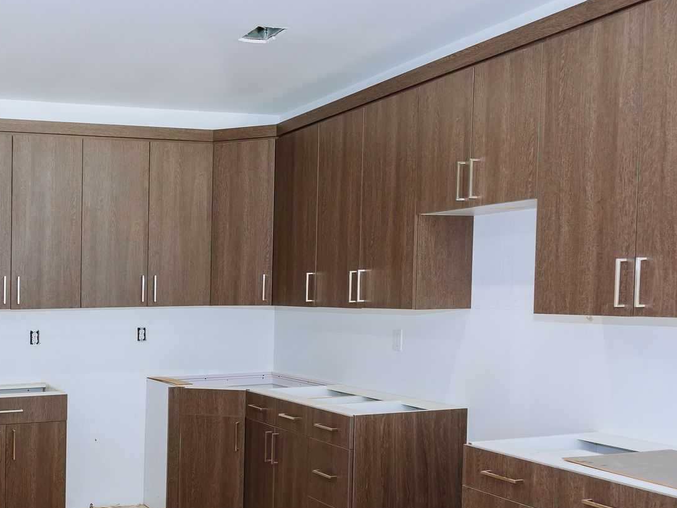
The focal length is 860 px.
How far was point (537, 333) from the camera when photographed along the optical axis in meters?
3.82

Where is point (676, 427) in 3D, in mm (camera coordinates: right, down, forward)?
(1219, 630, 3152)

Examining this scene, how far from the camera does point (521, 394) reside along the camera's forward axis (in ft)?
12.8

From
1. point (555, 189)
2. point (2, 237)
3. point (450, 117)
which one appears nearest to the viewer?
point (555, 189)

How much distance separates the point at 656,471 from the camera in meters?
2.69

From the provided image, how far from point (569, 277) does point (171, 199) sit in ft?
9.55

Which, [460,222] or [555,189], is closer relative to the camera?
[555,189]

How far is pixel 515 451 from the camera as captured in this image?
3.07m

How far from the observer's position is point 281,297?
17.2ft

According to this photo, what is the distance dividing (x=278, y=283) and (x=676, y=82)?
2.96 m

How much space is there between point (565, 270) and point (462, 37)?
141 centimetres

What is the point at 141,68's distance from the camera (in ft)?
14.8

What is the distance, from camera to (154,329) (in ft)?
18.4

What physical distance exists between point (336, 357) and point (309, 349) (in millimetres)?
336

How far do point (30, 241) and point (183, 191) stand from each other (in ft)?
3.26

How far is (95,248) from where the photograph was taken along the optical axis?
202 inches

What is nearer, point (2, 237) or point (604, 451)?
point (604, 451)

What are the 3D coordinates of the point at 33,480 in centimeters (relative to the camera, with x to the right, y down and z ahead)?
(-173, 128, 468)

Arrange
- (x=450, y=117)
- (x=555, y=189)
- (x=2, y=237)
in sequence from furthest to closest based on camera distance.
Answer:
(x=2, y=237), (x=450, y=117), (x=555, y=189)

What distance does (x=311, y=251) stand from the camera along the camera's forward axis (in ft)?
16.2

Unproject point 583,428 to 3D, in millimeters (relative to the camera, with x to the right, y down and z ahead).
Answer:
(1001, 716, 3547)

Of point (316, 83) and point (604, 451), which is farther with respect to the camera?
point (316, 83)

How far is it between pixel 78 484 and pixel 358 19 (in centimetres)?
346
